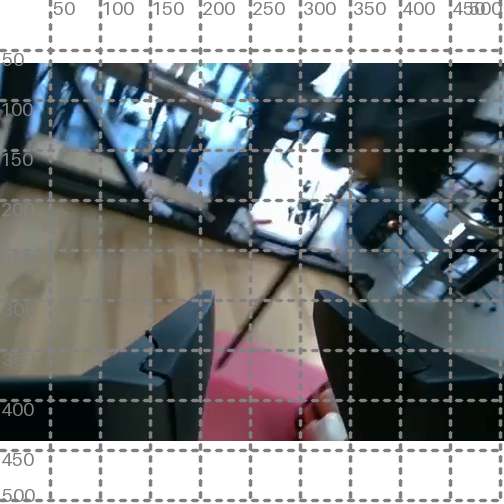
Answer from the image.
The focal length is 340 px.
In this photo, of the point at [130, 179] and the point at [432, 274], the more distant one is the point at [432, 274].
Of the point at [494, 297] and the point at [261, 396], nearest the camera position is the point at [261, 396].
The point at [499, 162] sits 0.18 m from the camera.
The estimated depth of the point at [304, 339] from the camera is 0.59 m.
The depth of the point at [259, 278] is 0.66 m.
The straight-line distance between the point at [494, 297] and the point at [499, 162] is 5.09 m.
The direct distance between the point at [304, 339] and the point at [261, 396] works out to 0.16 m.
